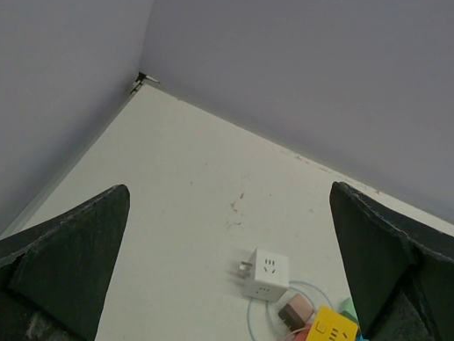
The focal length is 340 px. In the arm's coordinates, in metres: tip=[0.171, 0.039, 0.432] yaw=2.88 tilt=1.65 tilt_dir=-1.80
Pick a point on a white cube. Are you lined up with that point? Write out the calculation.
White cube: at (266, 273)
Going straight down, the gripper lands: below the picture
Gap right in the picture ≈ 0.185 m
Gap up in the picture ≈ 0.146 m
Picture right, in the arm's axes = (cos(yaw), sin(yaw)) = (cos(2.88), sin(2.88)) = (-0.966, 0.259)
Picture up, in the arm's axes = (-sin(yaw), cos(yaw)) = (-0.259, -0.966)
Move = gap right × picture right + gap up × picture up = 0.185 × (-0.966, 0.259) + 0.146 × (-0.259, -0.966) = (-0.217, -0.093) m
Goal = tip + move = (0.171, 0.039) + (-0.217, -0.093) = (-0.046, -0.054) m
Distance to move = √((-0.217)² + (-0.093)²) = 0.236 m
Lined up (within 0.02 m)? 0.236 ≥ 0.02, so no
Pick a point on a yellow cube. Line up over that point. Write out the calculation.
Yellow cube: at (332, 328)
Going straight down, the gripper lands: below the picture
Gap right in the picture ≈ 0.271 m
Gap up in the picture ≈ 0.067 m
Picture right, in the arm's axes = (cos(yaw), sin(yaw)) = (cos(2.88), sin(2.88)) = (-0.966, 0.259)
Picture up, in the arm's axes = (-sin(yaw), cos(yaw)) = (-0.259, -0.966)
Move = gap right × picture right + gap up × picture up = 0.271 × (-0.966, 0.259) + 0.067 × (-0.259, -0.966) = (-0.279, 0.005) m
Goal = tip + move = (0.171, 0.039) + (-0.279, 0.005) = (-0.108, 0.044) m
Distance to move = √((-0.279)² + 0.005²) = 0.279 m
Already lined up (within 0.02 m)? 0.279 ≥ 0.02, so no
